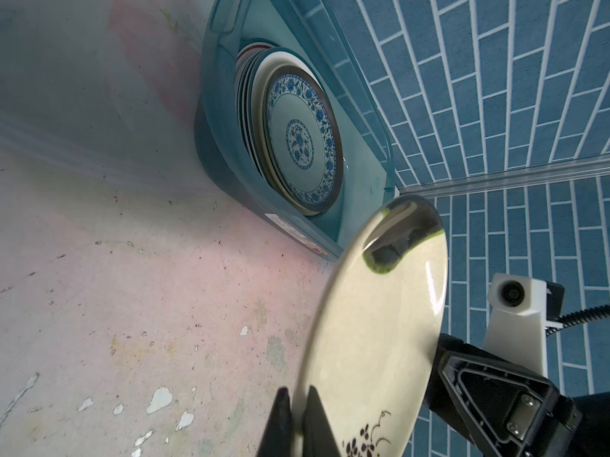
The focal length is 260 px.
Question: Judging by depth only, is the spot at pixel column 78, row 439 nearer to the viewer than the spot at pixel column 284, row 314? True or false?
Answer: true

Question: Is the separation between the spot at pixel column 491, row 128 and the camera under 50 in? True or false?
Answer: true

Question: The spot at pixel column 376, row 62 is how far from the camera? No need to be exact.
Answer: 18 in

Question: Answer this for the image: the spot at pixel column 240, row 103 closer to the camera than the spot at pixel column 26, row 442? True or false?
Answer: false

